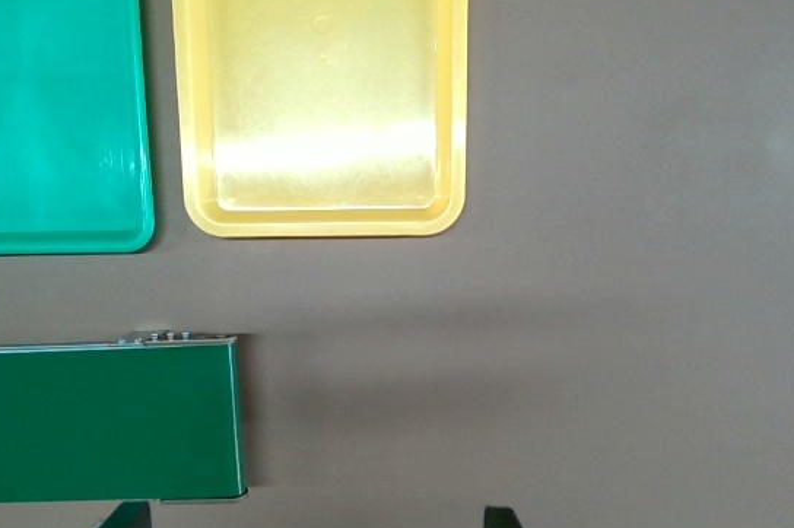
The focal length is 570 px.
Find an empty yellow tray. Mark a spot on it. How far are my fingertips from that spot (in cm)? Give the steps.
Where the fingertips would meet: at (322, 519), depth ~ 16.4 cm
Empty yellow tray: at (320, 110), depth ~ 54.1 cm
Ahead = object depth - fingertip depth = 54.1 - 16.4 = 37.7 cm
Right of the fingertips ~ -2.7 cm
Down from the fingertips ~ -25.6 cm
Total distance = sqrt(ahead**2 + right**2 + down**2) = sqrt(37.7**2 + (-2.7)**2 + (-25.6)**2) = 45.7 cm
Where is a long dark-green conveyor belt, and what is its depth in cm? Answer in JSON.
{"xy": [63, 422], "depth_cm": 52.7}
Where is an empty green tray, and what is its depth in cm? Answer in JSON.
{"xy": [21, 110], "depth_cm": 54.4}
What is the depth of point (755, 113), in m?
0.537
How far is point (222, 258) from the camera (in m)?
0.567
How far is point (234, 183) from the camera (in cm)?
55.4
